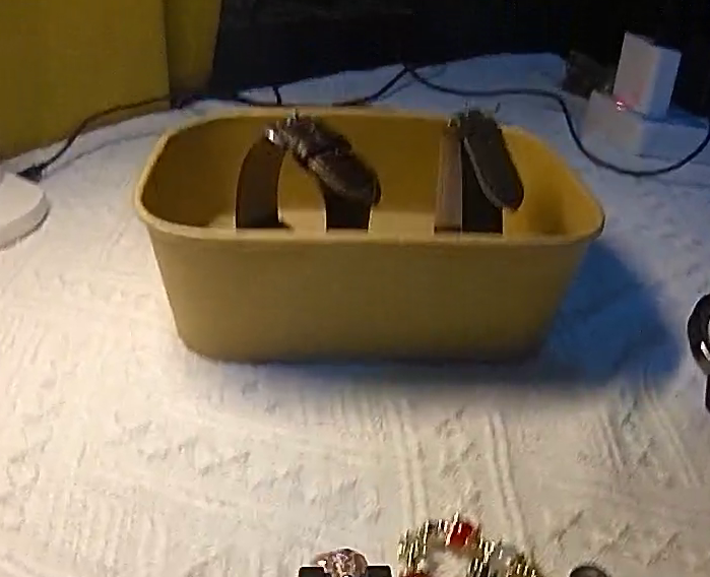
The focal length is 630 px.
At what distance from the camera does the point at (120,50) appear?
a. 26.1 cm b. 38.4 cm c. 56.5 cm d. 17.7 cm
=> b
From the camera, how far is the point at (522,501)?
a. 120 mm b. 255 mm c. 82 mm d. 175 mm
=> d
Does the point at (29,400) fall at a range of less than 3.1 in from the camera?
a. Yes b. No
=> b
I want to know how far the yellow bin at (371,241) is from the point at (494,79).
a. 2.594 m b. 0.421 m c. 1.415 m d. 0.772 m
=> b
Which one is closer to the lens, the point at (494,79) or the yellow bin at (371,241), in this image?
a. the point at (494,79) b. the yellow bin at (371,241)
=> b
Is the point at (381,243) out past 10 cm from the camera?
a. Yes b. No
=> a
